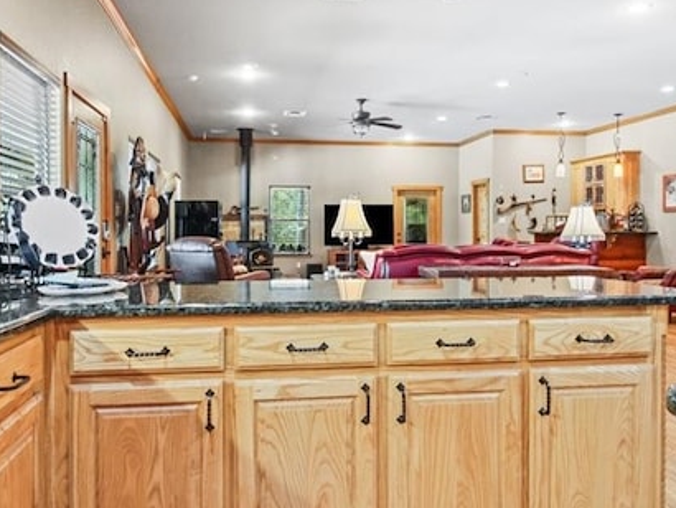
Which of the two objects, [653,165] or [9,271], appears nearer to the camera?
[9,271]

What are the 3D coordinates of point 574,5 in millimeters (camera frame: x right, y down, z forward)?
(1828, -1924, 4942)

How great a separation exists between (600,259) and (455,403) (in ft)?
27.7

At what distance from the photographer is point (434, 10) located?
16.5 feet

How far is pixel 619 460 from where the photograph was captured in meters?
2.03

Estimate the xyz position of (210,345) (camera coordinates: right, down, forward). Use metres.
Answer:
(-0.36, 0.26, 1.78)

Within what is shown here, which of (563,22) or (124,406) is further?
(563,22)

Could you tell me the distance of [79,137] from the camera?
3.85 m

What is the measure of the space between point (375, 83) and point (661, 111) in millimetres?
4631

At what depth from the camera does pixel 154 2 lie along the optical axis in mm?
4723

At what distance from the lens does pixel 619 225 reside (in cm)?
977

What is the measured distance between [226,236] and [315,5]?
6701mm

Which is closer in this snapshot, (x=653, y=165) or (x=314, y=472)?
(x=314, y=472)

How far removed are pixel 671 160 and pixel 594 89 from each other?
7.03ft

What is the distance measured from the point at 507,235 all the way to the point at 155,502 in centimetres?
996

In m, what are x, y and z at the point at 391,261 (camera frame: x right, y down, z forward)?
(0.47, 0.06, 5.57)

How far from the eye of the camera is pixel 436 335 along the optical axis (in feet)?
6.23

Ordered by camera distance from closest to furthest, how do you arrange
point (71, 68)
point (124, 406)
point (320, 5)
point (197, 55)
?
point (124, 406) < point (71, 68) < point (320, 5) < point (197, 55)

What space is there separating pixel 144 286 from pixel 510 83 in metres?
6.28

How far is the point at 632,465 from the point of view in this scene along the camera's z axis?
2041 mm

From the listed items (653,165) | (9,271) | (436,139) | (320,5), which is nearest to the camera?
(9,271)

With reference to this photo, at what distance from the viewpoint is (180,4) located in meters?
4.78

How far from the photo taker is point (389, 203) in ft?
39.5
